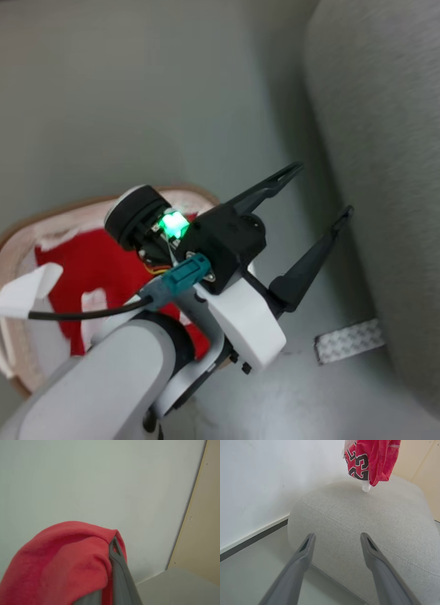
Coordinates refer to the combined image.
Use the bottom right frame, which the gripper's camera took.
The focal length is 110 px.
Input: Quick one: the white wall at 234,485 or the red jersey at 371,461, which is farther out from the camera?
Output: The white wall.
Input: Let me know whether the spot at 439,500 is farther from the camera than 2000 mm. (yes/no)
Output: No.
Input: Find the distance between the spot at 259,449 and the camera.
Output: 423 mm.
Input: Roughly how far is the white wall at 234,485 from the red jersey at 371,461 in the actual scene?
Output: 481 mm.
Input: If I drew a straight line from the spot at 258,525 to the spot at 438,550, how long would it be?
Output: 743 mm.
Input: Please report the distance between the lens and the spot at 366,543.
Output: 88 mm.
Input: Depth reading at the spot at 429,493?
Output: 1268 mm.
